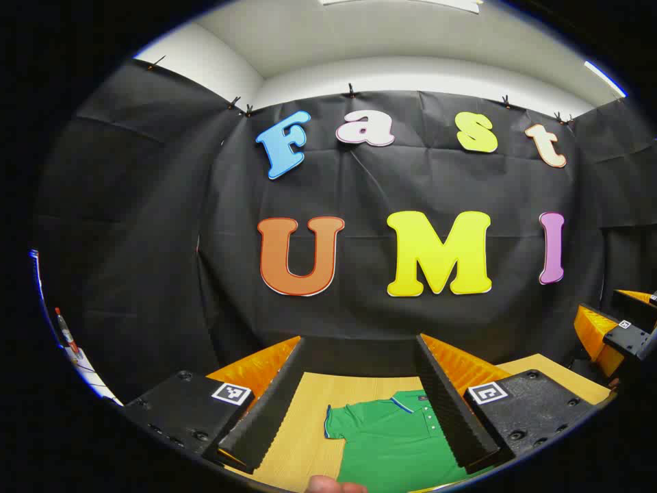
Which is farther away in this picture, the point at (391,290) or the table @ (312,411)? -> The point at (391,290)
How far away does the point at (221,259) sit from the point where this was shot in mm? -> 715 millimeters
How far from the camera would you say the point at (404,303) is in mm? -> 600 millimeters
